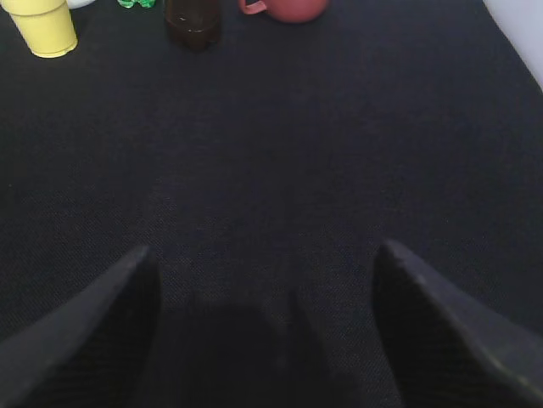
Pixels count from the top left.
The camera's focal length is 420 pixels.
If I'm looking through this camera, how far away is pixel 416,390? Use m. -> roughly 0.094 m
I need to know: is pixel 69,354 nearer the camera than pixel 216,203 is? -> yep
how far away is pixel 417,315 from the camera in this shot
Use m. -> roughly 0.091 m
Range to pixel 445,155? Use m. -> roughly 0.341 m
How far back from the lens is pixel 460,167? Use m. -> roughly 0.335 m
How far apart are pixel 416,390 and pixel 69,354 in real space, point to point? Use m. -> roughly 0.072 m
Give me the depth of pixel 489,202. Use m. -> roughly 0.316 m
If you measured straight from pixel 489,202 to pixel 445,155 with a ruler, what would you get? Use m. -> roughly 0.050 m
